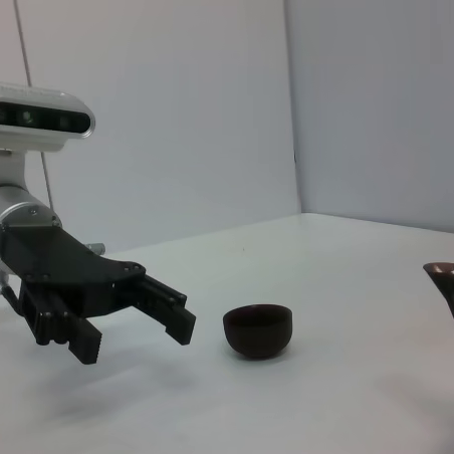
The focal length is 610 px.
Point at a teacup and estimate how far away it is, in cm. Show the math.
Location: (258, 329)
Endpoints: (224, 332), (291, 332)
Span in pixels = 291 − 224 = 67 px
Physical span ≈ 4.9 cm
Depth = focal length × physical span / span in pixels = 610 × 4.9 / 67 = 44.6 cm
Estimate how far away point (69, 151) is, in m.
0.836
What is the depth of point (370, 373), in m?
0.405
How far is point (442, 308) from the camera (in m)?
0.509
